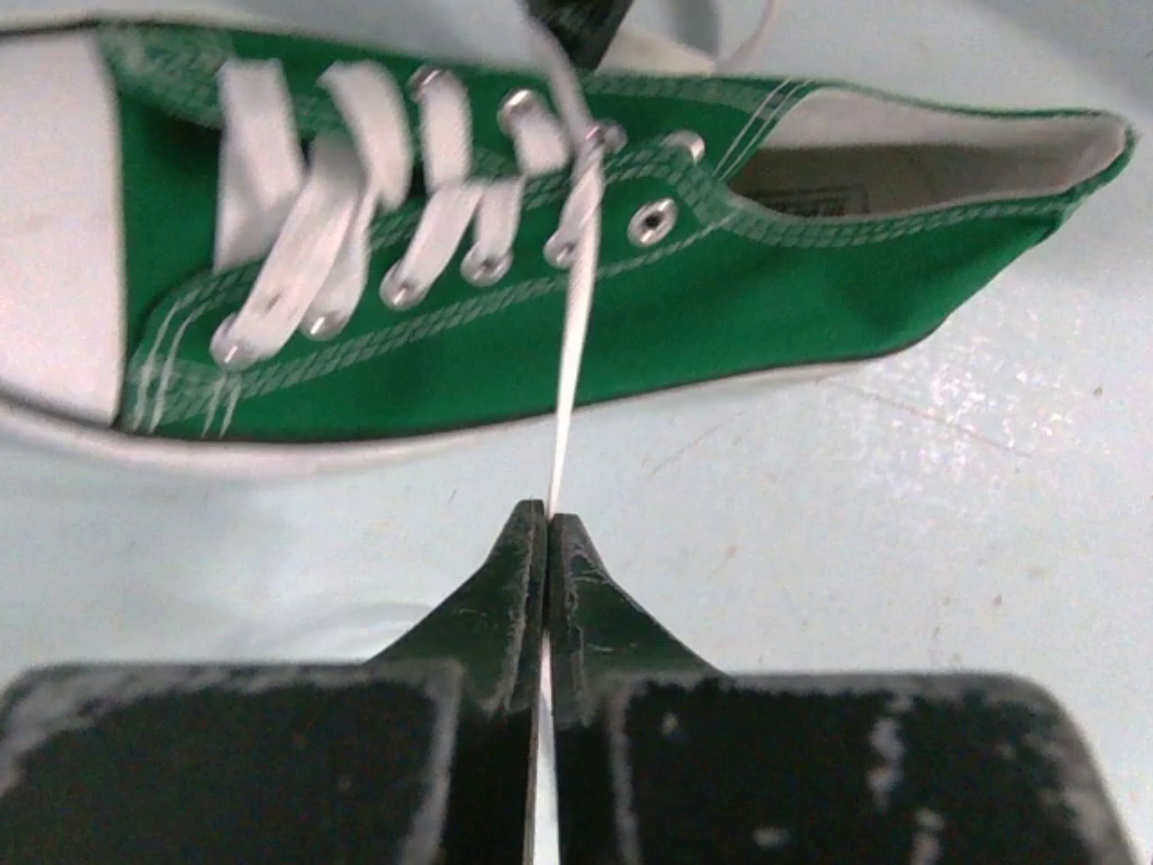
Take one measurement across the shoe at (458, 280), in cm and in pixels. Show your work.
Real size ≈ 7.8 cm
Opposite edges: (455, 439), (464, 64)
Apparent size = √((464 − 455)² + (439 − 64)²) = 375 px
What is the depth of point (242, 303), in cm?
14.9
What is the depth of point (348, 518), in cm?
19.2
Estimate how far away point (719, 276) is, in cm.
17.6
